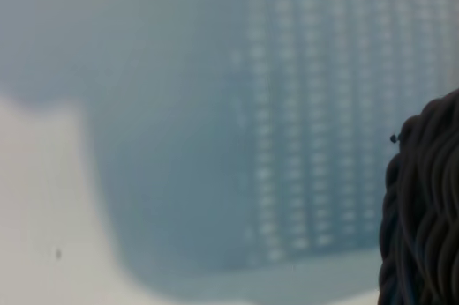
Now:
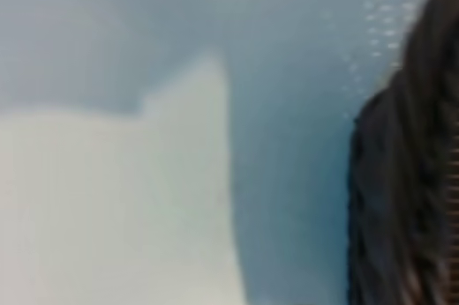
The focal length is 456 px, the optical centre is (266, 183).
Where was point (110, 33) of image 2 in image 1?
out of view
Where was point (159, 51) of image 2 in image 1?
out of view
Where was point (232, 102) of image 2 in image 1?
[270, 30]
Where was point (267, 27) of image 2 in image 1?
out of view
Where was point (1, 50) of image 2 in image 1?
out of view
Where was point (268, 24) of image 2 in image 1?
out of view
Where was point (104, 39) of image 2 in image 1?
out of view
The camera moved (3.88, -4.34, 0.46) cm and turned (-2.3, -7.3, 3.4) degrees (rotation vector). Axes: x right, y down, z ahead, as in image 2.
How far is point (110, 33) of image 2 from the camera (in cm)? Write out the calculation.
Match in image 1: out of view, so can't triangulate
Depth by eye: about 17.8 cm
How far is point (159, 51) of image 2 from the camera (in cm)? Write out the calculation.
Match in image 1: out of view, so can't triangulate
Depth by eye: about 18.5 cm
